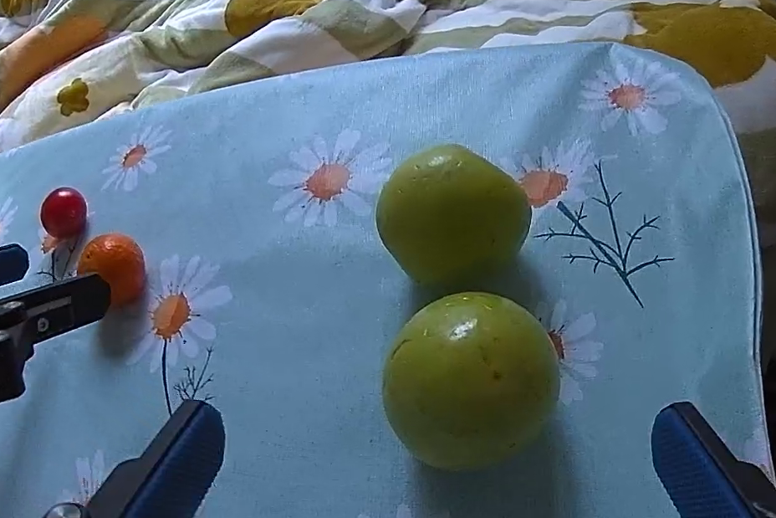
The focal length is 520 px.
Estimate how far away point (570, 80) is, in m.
0.248
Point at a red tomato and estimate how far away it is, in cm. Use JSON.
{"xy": [63, 207], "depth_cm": 23.9}
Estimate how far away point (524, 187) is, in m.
0.217
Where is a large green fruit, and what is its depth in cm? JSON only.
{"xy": [472, 369], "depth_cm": 12.8}
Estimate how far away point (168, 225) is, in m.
0.243
